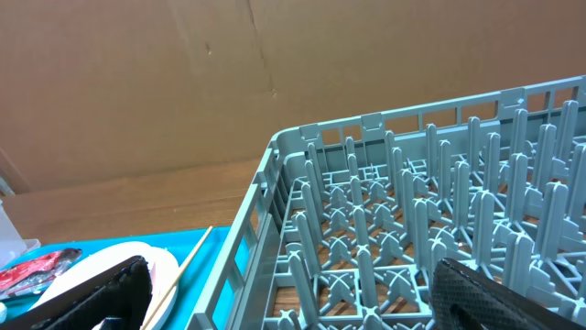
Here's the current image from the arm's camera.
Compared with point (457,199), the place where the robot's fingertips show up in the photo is lower.
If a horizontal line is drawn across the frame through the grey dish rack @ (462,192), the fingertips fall below it.
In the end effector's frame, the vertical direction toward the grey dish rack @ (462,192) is down.
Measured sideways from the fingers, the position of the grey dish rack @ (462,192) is 17.6 cm to the right.
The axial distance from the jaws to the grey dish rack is 19.3 cm.
